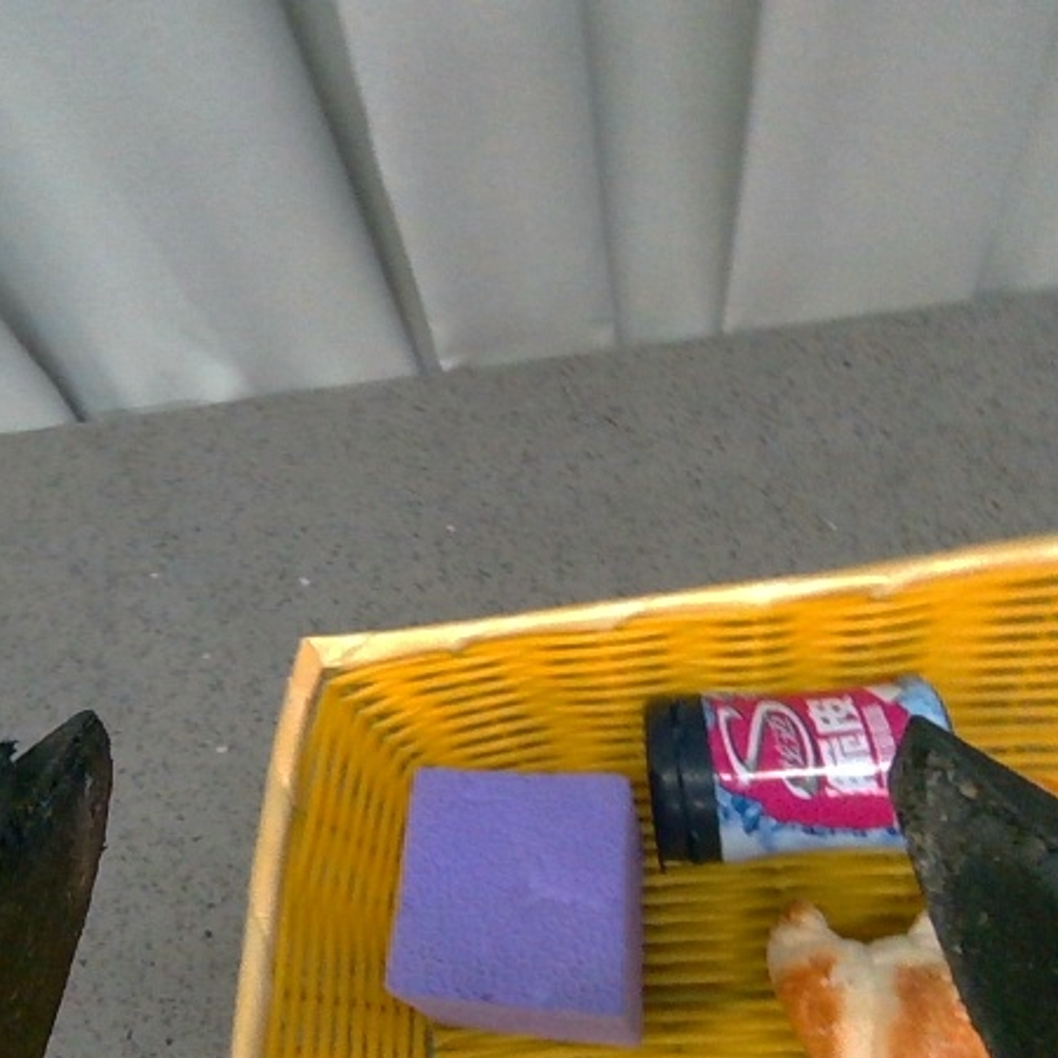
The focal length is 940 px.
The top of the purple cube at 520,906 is seventy-two millimetres above the table.
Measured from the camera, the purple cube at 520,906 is two hundred twenty-seven millimetres away.
